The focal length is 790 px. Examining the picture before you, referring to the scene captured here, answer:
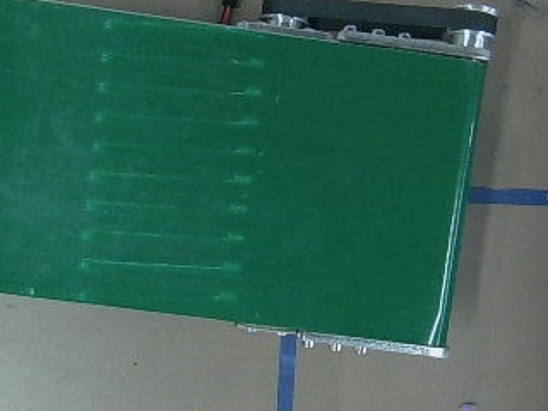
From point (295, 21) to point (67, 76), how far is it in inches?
4.91

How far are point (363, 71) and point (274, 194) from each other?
78mm

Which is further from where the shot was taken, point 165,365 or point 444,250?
point 165,365

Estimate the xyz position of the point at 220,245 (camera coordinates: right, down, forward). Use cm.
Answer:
(-2.8, 2.1, 41.0)

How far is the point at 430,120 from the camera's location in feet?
1.373

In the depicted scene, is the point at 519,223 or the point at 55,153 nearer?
the point at 55,153

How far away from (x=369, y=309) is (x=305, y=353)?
0.083m

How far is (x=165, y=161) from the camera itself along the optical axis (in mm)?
409

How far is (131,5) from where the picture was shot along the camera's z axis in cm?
47.7

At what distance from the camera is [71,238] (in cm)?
40.4

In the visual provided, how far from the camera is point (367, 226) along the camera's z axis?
416 mm

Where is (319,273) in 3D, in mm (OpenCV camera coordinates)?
(24, 36, 414)

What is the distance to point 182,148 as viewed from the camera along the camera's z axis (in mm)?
409

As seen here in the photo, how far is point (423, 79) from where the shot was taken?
1.372ft

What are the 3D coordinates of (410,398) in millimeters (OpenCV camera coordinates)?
(85, 121, 489)

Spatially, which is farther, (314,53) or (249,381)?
(249,381)

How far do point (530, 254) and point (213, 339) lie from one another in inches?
8.02

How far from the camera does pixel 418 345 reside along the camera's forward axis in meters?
0.414

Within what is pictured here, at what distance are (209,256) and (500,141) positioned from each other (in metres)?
0.203

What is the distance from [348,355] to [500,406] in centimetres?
10.3

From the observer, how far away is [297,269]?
0.413 m
